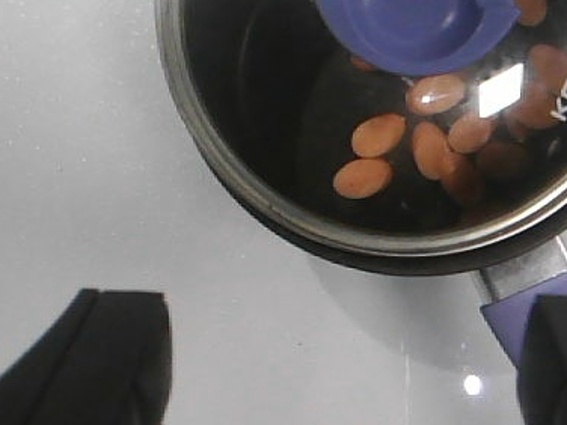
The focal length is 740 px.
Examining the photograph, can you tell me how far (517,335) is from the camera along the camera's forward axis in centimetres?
24.9

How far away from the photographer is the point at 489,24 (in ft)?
0.648

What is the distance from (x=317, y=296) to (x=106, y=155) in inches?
4.55

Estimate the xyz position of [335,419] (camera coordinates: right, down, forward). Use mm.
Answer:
(23, 91, 333)

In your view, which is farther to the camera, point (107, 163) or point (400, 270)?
point (107, 163)

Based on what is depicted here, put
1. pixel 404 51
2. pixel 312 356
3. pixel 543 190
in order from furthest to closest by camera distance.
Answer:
1. pixel 312 356
2. pixel 543 190
3. pixel 404 51

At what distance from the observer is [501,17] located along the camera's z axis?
0.647ft

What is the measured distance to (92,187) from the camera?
34.7 cm

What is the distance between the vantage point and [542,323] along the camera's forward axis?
10.6cm

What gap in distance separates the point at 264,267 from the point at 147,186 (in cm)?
6.5

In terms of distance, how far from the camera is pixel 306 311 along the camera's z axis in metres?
0.336

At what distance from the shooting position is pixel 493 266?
0.248 m

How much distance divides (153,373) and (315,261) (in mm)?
235

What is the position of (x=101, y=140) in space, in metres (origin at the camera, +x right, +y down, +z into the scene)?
(-0.083, -0.033, 0.347)

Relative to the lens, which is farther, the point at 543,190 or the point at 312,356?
the point at 312,356

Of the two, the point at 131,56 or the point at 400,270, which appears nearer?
the point at 400,270

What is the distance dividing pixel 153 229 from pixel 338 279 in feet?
0.285

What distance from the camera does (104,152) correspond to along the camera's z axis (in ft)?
1.138

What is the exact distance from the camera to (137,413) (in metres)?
0.096

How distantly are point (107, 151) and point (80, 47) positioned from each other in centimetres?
5.0

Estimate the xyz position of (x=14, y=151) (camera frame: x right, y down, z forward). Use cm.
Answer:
(-12.2, -2.8, 35.1)

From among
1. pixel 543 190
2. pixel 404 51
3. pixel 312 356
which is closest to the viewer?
pixel 404 51
